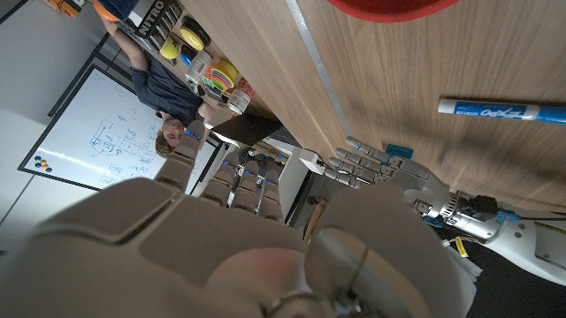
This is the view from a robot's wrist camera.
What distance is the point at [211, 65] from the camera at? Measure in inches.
27.6in
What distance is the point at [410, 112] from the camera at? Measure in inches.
13.5in
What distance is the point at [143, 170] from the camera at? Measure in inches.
68.7in
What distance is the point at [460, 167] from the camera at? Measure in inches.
16.2in
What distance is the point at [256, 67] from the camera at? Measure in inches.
18.4in
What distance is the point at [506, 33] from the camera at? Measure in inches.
7.4in
